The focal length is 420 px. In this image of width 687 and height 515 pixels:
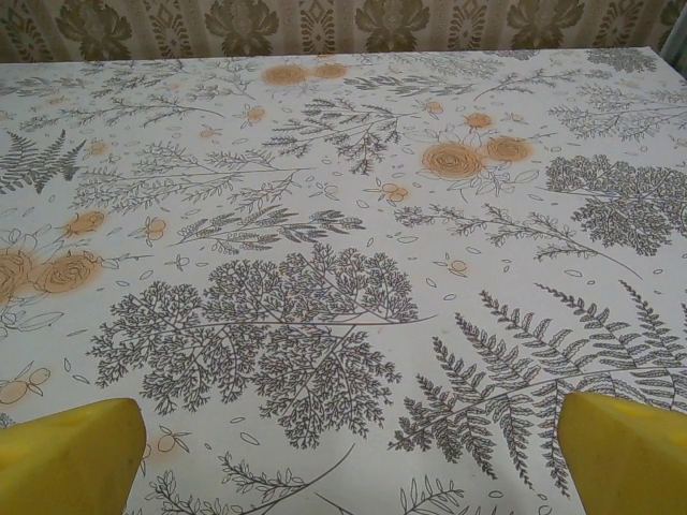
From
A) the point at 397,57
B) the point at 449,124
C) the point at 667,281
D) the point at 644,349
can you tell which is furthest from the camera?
the point at 397,57

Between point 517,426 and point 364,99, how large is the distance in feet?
0.88

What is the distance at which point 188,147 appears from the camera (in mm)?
301

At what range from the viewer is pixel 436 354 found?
0.19 meters

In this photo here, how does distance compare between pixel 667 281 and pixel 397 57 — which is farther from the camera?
pixel 397 57

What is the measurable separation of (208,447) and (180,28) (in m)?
0.39

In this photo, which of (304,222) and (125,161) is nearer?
(304,222)

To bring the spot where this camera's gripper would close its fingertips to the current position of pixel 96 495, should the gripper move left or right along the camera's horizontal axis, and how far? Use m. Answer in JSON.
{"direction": "left", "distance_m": 0.048}

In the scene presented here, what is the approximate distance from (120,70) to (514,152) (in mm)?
358

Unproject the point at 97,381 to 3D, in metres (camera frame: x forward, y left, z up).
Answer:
(0.184, 0.111, -0.055)

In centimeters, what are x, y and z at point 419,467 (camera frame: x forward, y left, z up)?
(15.8, -2.8, -8.0)

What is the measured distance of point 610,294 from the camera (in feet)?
0.68

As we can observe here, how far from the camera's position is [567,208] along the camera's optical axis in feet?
0.82

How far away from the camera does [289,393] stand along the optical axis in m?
0.18

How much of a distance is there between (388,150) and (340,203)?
6.3cm

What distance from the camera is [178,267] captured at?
22.7cm

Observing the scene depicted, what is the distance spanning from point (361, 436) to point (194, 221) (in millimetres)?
158

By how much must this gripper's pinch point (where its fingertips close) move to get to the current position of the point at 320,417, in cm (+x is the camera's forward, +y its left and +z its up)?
(7.9, 1.2, -3.0)

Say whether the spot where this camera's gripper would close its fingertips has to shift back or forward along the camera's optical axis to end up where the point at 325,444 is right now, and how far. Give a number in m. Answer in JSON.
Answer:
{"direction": "forward", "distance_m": 0.071}

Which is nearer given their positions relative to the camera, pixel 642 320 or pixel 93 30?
pixel 642 320

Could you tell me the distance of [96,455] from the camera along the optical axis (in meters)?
0.08

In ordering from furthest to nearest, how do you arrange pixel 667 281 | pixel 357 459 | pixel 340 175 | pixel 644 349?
pixel 340 175, pixel 667 281, pixel 644 349, pixel 357 459

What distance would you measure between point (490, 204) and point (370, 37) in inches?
9.56

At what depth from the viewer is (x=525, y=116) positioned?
0.32 metres

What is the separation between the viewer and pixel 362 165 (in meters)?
0.28

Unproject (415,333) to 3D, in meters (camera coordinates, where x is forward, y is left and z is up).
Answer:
(0.197, -0.032, -0.036)

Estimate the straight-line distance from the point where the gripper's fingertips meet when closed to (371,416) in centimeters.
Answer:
8.4
